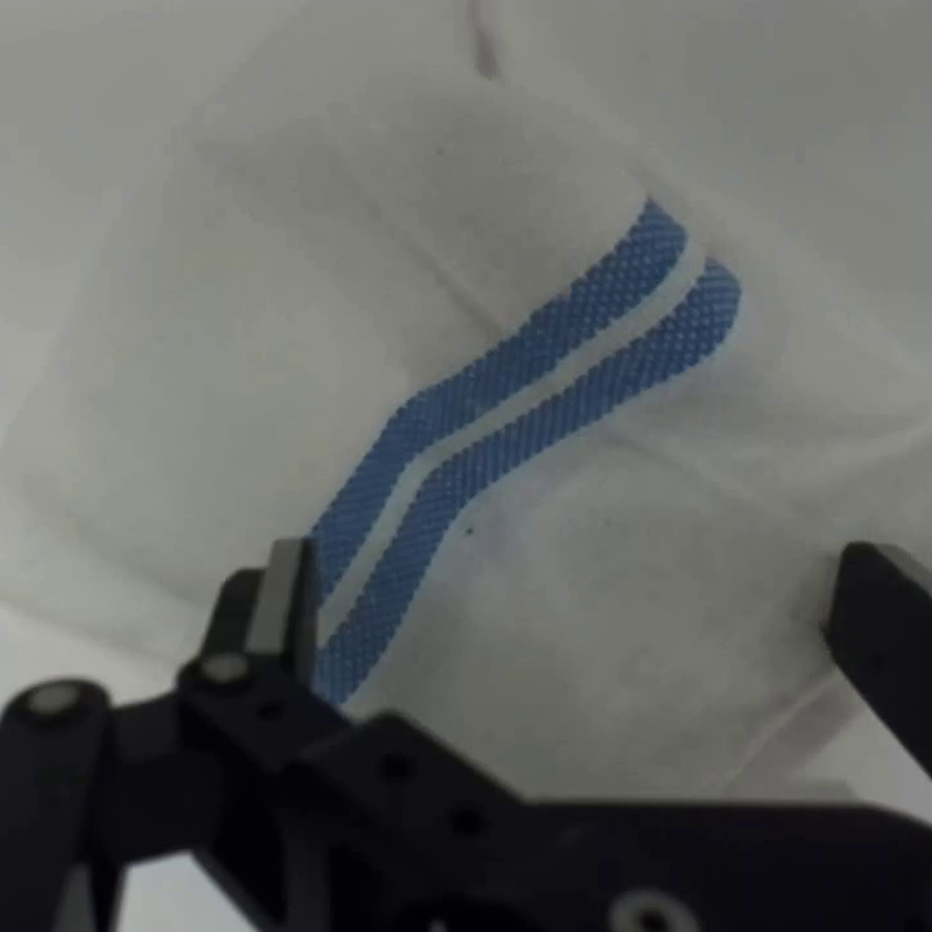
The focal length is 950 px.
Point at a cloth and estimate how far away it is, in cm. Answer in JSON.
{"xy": [439, 351], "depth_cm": 17.4}
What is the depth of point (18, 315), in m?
0.19
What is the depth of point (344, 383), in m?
0.18
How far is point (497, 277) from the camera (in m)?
0.17
